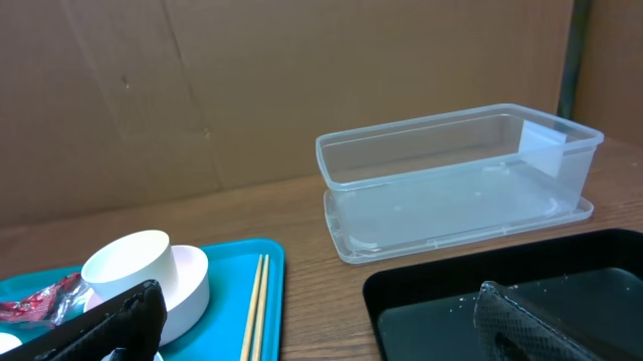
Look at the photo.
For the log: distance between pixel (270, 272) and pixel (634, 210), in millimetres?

454 mm

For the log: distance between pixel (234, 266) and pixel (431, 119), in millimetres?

363 mm

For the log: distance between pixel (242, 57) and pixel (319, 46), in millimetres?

131 mm

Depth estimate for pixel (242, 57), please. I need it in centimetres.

54.5 cm

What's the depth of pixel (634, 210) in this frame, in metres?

0.399 m

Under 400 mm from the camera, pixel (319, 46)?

no

